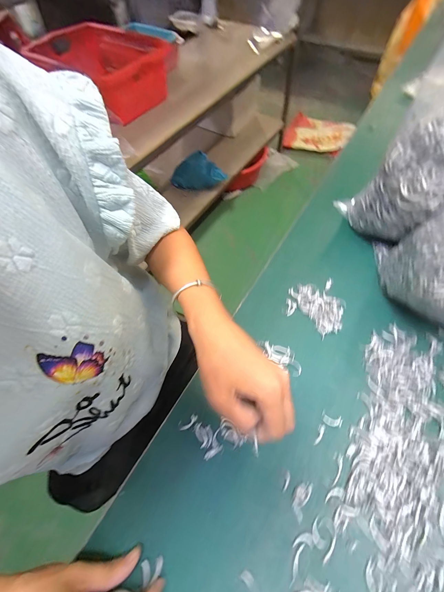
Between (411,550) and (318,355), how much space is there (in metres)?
0.20

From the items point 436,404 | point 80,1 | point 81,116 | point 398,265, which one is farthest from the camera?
point 80,1

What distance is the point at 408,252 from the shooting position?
30.1cm

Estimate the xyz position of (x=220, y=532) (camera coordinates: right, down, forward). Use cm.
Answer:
(-0.2, 24.0, 24.1)

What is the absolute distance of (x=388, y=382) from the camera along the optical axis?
292mm

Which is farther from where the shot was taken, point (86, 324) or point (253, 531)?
point (253, 531)

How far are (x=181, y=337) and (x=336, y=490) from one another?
0.931ft

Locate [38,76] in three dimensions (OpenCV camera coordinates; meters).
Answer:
(-0.128, -0.153, 0.166)

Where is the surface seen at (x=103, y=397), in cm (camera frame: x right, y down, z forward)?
(-12.1, 10.3, 24.3)

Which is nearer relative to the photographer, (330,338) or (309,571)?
(309,571)

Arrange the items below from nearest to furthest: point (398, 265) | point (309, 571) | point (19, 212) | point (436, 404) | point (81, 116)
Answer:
point (19, 212), point (81, 116), point (309, 571), point (436, 404), point (398, 265)

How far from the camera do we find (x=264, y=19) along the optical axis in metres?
1.08

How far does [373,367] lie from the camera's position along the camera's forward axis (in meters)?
0.30

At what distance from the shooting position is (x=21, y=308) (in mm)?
165

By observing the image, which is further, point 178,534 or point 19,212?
point 178,534

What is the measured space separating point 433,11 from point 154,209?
4.543 ft

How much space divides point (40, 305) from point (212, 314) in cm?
13.8

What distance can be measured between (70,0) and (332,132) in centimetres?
152.8

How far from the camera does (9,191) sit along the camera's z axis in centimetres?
14.6

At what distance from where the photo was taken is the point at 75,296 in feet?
0.61

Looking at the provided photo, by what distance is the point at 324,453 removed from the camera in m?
0.26

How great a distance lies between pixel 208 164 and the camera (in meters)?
1.14

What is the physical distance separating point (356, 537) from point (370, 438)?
91 mm
